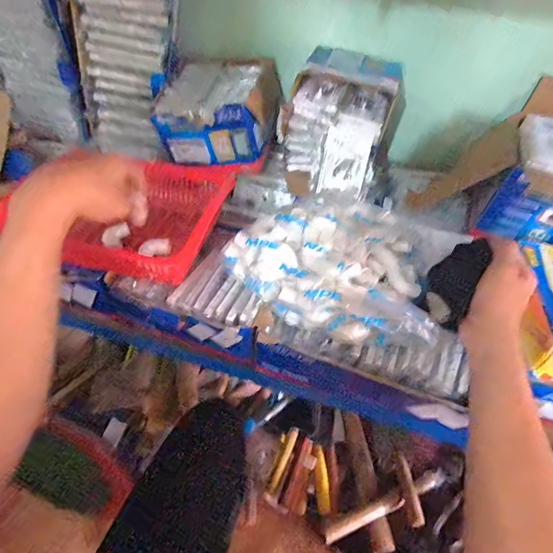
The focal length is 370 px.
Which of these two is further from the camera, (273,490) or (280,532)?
(280,532)

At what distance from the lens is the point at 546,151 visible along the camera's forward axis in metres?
0.482

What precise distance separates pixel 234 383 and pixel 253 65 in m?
0.699

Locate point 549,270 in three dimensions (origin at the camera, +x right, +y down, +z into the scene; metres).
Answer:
(0.341, -0.008, 0.468)

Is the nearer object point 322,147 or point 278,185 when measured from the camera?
point 322,147

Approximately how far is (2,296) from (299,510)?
2.552 ft

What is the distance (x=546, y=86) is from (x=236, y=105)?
482 mm

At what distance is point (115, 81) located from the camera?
0.667 meters

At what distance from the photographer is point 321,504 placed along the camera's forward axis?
2.701 feet

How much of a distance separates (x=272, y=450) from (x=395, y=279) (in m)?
0.595

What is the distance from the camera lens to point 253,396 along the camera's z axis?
940mm

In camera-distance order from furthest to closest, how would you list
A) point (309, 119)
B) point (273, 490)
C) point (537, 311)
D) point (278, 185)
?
1. point (273, 490)
2. point (278, 185)
3. point (309, 119)
4. point (537, 311)

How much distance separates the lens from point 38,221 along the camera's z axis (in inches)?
13.77

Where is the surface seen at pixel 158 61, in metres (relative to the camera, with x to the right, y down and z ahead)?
(-0.198, -0.359, 0.625)

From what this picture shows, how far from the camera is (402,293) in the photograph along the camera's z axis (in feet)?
1.554

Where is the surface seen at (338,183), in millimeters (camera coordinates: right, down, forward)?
(100, -152, 609)

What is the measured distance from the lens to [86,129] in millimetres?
726

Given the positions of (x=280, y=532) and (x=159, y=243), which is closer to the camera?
(x=159, y=243)

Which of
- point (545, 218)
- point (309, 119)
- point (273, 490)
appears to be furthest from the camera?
point (273, 490)

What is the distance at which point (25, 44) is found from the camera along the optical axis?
62.5 cm

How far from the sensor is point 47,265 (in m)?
0.366

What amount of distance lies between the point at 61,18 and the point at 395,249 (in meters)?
0.621

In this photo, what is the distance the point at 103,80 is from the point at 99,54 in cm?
4.5
